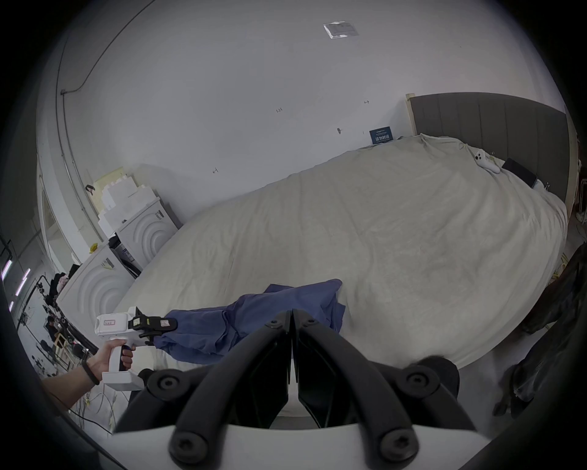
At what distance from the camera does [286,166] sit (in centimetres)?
122.3

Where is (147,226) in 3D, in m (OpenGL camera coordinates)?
(-1.158, 0.068, -1.058)

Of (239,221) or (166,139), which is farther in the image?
(166,139)

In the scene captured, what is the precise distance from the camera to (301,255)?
42.0 centimetres

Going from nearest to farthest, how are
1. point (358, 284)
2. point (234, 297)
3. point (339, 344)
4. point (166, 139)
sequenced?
point (339, 344)
point (358, 284)
point (234, 297)
point (166, 139)

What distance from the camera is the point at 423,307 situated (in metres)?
0.205

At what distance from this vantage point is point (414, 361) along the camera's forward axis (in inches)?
6.07

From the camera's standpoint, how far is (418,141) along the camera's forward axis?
0.762 m

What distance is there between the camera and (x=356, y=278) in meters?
0.307

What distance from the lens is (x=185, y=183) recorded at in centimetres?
129.3

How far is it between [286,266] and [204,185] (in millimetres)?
1262

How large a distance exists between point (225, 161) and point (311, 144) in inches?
26.05

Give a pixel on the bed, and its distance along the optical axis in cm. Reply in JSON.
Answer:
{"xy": [397, 228], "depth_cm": 36.2}

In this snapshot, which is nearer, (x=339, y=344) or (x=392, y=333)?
(x=339, y=344)

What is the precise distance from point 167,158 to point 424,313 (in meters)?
1.795

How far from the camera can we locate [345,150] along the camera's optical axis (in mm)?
1143

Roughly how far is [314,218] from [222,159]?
104.9 cm

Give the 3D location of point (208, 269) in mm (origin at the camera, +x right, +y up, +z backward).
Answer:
(-283, -114, -532)
